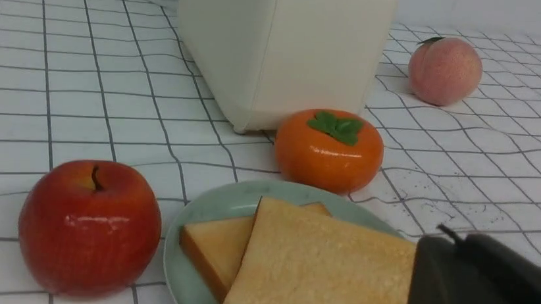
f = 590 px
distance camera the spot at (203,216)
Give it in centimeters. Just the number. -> 42.2
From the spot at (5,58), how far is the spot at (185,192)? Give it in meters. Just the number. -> 0.245
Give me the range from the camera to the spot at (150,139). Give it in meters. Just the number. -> 0.501
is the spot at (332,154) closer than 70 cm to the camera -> yes
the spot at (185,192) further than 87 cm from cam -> no
